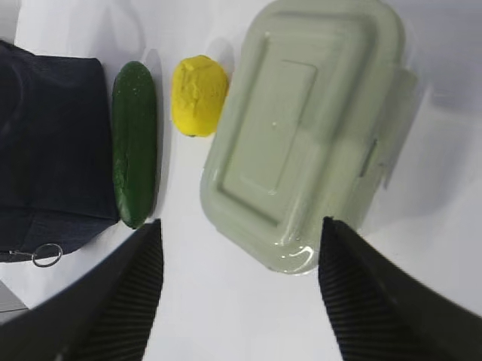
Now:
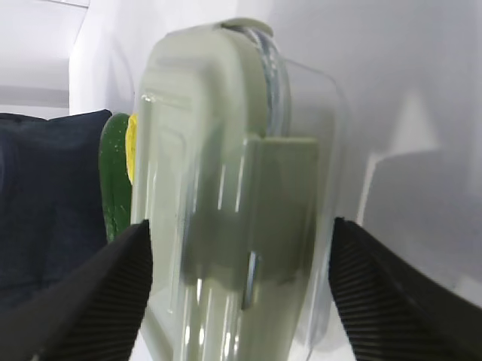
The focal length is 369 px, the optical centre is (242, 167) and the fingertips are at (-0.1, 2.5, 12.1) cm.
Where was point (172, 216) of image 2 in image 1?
[290, 122]
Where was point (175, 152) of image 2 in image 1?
[301, 77]
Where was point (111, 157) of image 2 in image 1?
[128, 98]
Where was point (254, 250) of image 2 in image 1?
[379, 138]
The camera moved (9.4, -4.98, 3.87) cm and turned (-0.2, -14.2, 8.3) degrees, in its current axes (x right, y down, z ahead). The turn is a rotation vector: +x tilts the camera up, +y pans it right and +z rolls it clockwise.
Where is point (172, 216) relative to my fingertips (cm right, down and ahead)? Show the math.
In image 1: (290, 122)
Lens distortion: small
With the camera's turn undone = (290, 122) rotated by (0.2, 14.2, -8.3) degrees = (380, 104)
Parallax in x = 380 − 172 = 208 px
Pixels from centre = 380 − 242 = 138 px
Depth = (focal length × move right − pixels from centre × move ahead) ÷ parallax = (369 × 9.4 − 138 × 3.87) ÷ 208 = (3468.6 − 534.06) ÷ 208 = 2934.54 ÷ 208 = 14.1 cm
Right of the camera = (x − centre x) × depth ÷ focal length = (172 − 242) × 14.1 ÷ 369 = -2.7 cm
Down from the camera = (y − centre y) × depth ÷ focal length = (216 − 167) × 14.1 ÷ 369 = 1.9 cm
Offset = (right, down, depth) − fingertips = (-2.7, 1.9, 14.1) − (-0.1, 2.5, 12.1) = (-2.6, -0.6, 2.0) cm
If I closed now, would that point be between the fingertips? no
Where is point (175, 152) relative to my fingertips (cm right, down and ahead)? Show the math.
In image 1: (301, 77)
Lens distortion: small
With the camera's turn undone = (301, 77) rotated by (0.2, 14.2, -8.3) degrees = (385, 54)
Parallax in x = 385 − 175 = 210 px
Pixels from centre = 385 − 242 = 143 px
Depth = (focal length × move right − pixels from centre × move ahead) ÷ parallax = (369 × 9.4 − 143 × 3.87) ÷ 210 = (3468.6 − 553.41) ÷ 210 = 2915.19 ÷ 210 = 13.9 cm
Right of the camera = (x − centre x) × depth ÷ focal length = (175 − 242) × 13.9 ÷ 369 = -2.5 cm
Down from the camera = (y − centre y) × depth ÷ focal length = (152 − 167) × 13.9 ÷ 369 = -0.6 cm
Offset = (right, down, depth) − fingertips = (-2.5, -0.6, 13.9) − (-0.1, 2.5, 12.1) = (-2.4, -3.1, 1.8) cm
If I closed now, would that point be between the fingertips? no
